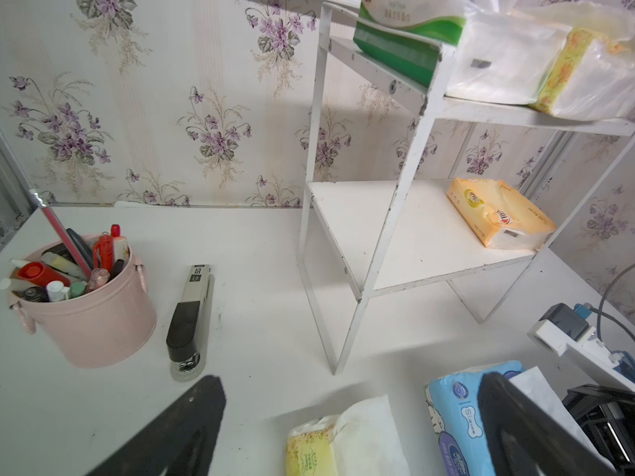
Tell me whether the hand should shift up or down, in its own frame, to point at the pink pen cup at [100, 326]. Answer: down
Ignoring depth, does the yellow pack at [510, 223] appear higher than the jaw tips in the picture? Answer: yes
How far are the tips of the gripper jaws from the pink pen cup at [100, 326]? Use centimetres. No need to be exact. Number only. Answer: 33
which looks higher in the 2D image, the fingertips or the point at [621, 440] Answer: the fingertips
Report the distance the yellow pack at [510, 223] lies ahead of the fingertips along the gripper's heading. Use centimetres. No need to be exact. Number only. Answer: 26
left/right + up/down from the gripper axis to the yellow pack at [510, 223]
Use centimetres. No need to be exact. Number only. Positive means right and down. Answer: (21, 6)
